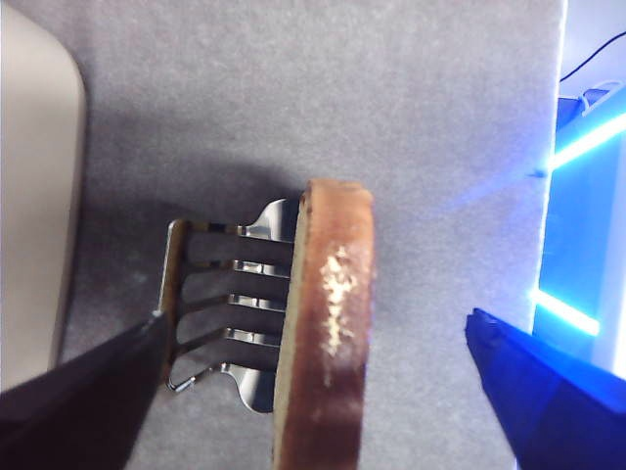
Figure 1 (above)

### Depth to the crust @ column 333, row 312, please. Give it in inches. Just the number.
3.6

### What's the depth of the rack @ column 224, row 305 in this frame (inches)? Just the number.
9.7

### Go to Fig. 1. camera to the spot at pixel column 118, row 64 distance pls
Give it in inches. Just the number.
9.9

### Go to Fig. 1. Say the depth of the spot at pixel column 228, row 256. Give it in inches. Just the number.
9.6

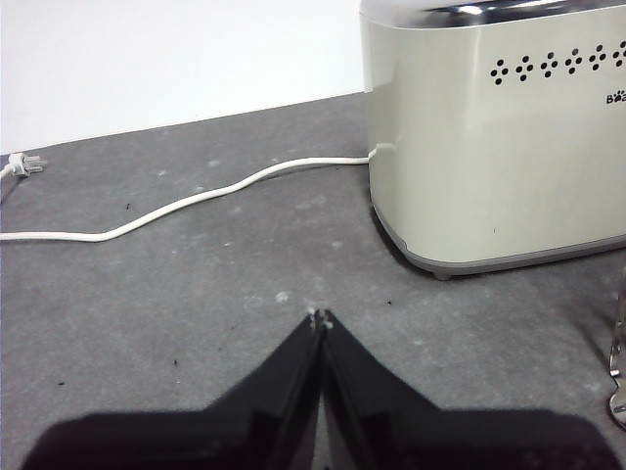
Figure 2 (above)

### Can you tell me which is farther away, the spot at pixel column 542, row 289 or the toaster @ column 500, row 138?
spot at pixel column 542, row 289

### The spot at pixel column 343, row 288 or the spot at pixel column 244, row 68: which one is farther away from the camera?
spot at pixel column 244, row 68

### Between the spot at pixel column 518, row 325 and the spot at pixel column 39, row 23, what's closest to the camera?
spot at pixel column 518, row 325

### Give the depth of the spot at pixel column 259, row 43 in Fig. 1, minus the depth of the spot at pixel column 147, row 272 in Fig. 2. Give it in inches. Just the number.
-5.4

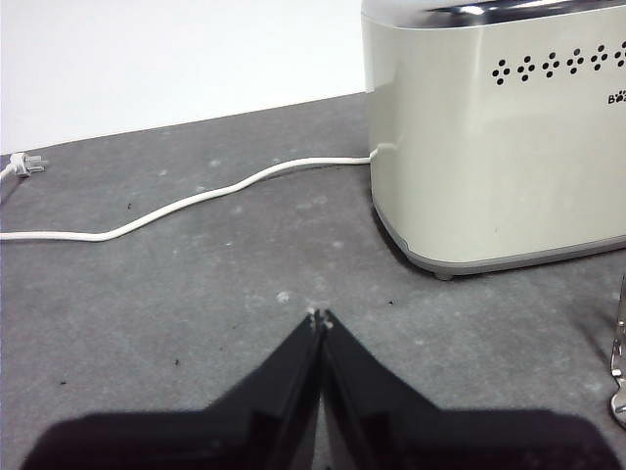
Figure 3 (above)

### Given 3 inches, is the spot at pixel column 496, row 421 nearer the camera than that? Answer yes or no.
Yes.

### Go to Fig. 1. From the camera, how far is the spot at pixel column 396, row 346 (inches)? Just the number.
9.5

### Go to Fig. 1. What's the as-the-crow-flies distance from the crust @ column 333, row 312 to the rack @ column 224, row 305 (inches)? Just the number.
6.5

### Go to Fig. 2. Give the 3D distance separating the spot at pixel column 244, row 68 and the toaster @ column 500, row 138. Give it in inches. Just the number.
22.3

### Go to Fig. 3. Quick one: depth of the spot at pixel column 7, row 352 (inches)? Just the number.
12.5

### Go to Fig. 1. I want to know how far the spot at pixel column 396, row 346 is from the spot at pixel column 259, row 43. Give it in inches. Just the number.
7.1

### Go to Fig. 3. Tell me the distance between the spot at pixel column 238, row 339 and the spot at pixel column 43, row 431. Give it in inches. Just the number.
4.8

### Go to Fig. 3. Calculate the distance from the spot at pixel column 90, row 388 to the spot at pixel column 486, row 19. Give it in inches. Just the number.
12.2

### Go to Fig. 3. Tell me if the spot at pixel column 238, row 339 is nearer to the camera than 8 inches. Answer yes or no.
No.

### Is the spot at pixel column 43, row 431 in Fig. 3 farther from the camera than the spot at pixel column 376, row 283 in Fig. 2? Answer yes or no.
No.

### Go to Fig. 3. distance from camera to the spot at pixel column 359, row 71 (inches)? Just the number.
29.9

